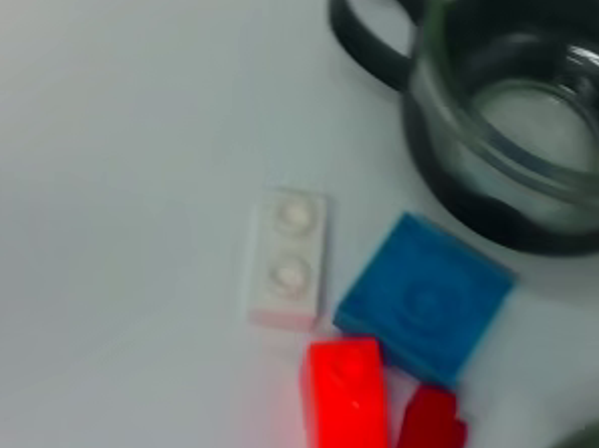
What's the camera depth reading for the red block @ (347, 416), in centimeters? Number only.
26.2
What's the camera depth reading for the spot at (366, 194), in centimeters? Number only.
30.2
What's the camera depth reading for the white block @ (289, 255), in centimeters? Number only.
28.9
